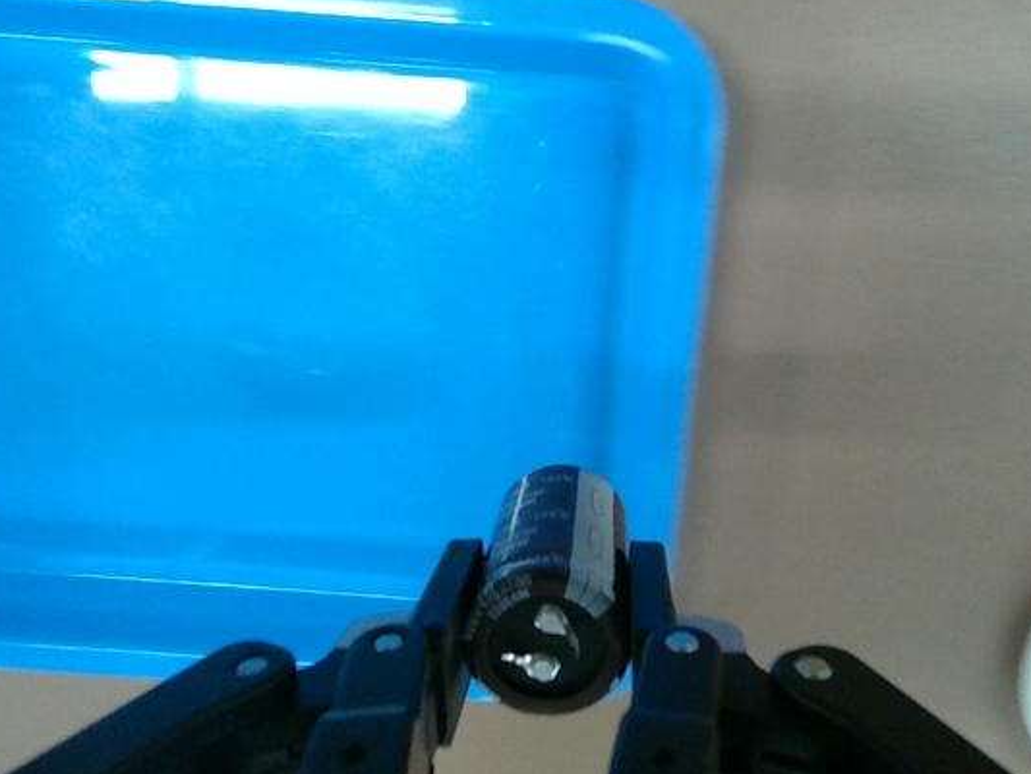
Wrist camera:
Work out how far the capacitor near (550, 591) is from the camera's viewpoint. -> Somewhere near 12.6 cm.
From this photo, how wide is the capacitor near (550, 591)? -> It's about 2.7 cm across.
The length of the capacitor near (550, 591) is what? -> It comes to about 4.9 cm.
